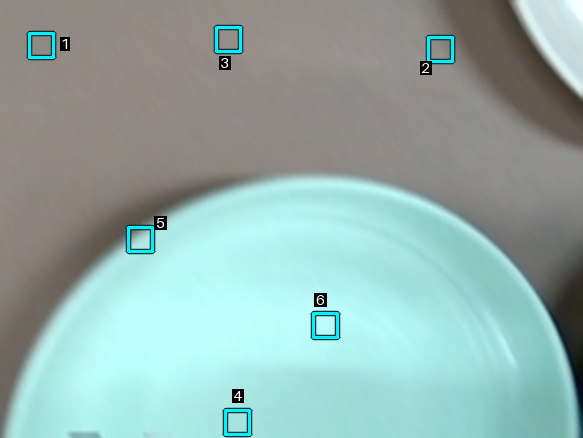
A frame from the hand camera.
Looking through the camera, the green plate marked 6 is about 28cm away.
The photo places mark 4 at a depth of 28cm.
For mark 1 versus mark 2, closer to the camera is mark 1.
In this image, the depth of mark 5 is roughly 24cm.
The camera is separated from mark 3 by 27cm.
